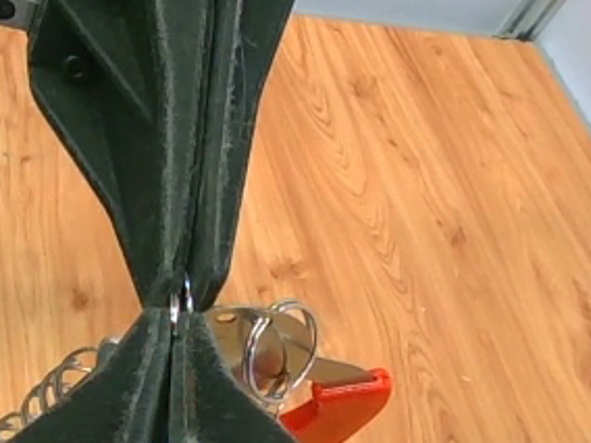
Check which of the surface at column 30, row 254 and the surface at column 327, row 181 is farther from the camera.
The surface at column 327, row 181.
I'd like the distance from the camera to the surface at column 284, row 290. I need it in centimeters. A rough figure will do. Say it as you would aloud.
Sixty-three centimetres.
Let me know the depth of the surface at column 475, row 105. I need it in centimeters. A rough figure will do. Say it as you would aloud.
Eighty-eight centimetres.
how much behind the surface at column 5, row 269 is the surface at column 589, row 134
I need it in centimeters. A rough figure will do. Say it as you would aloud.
Thirty-nine centimetres.
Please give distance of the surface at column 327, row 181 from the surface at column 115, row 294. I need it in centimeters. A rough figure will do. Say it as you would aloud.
Twenty-four centimetres.
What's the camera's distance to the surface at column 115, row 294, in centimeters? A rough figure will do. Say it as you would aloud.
Fifty-seven centimetres.
